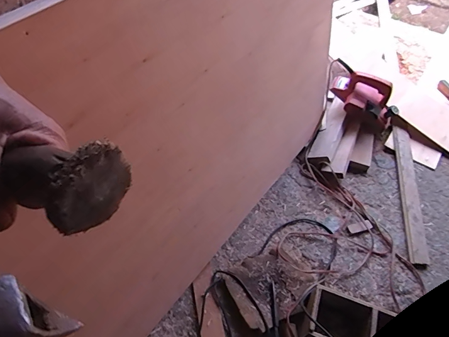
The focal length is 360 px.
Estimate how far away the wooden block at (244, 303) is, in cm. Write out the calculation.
Endpoints: (228, 275), (262, 332)
Actual span: about 17.7 cm
Span in pixels = sqrt((262 - 228)^2 + (332 - 275)^2) = 66 px
Distance from the camera = focal length * actual span / span in pixels = 360 * 17.7 / 66 = 96.5 cm
